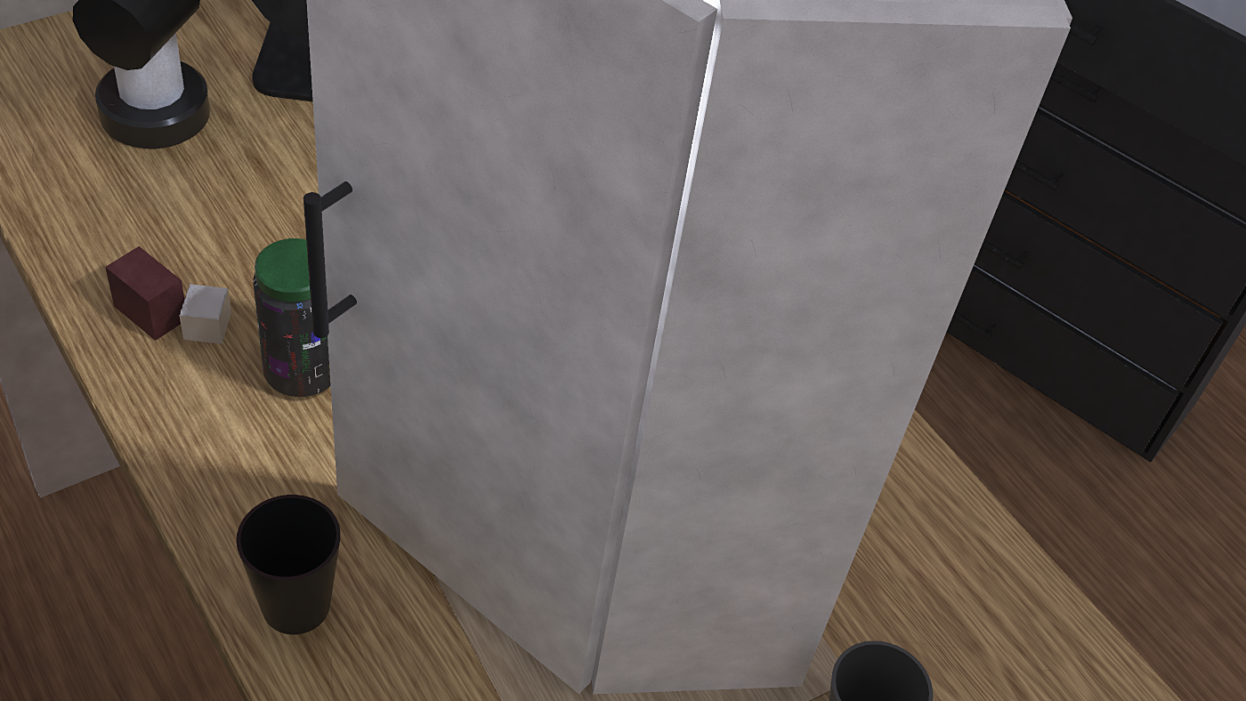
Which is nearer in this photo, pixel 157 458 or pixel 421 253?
pixel 421 253

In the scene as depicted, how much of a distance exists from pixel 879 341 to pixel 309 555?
0.530 metres

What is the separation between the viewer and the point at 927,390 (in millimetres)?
2457

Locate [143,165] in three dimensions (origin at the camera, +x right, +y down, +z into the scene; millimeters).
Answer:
(-469, -182, 1490)

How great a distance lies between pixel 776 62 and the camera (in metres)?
0.707

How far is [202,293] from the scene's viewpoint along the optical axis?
134.7 cm

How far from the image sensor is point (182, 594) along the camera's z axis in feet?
6.811

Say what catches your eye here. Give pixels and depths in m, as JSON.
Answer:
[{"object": "cup", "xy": [290, 551], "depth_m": 1.185}]

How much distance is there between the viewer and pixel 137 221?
1442 mm

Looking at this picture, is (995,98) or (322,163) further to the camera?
(322,163)

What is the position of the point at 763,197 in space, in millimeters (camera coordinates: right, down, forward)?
(71, -78, 774)

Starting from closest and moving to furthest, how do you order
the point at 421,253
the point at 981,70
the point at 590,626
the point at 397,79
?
the point at 981,70 < the point at 397,79 < the point at 421,253 < the point at 590,626

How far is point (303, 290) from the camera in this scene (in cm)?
122.2

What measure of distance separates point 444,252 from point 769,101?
28.3 centimetres

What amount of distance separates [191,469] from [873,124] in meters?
0.742

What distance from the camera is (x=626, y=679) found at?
1.157 metres

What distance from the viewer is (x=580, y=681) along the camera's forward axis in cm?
115.2

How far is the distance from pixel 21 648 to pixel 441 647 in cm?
105.3
